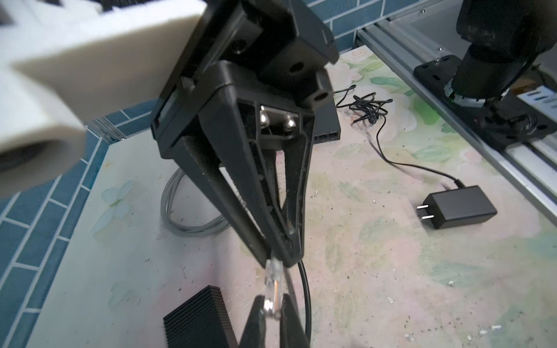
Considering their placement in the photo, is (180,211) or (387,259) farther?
(180,211)

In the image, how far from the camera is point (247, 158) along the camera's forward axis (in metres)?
0.080

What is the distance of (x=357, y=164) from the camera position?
0.306m

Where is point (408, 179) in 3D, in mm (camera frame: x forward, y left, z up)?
(272, -193, 14)

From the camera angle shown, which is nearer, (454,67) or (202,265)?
(202,265)

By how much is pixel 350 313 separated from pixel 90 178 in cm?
63.7

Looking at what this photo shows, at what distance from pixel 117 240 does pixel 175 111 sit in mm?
376

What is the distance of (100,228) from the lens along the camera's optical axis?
38.8cm

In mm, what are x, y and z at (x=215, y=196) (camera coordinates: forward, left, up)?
(95, 27, -3)

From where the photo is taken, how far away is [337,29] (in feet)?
1.590

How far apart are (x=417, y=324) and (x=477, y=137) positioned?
0.259m

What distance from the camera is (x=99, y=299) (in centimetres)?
30.9

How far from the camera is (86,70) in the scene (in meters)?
0.063

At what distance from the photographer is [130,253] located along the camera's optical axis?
337mm

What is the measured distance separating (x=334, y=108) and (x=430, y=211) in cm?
21.3

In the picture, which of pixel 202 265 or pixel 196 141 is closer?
pixel 196 141

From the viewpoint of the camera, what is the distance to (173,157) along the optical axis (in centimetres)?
10.0

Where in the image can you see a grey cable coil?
(180, 222)
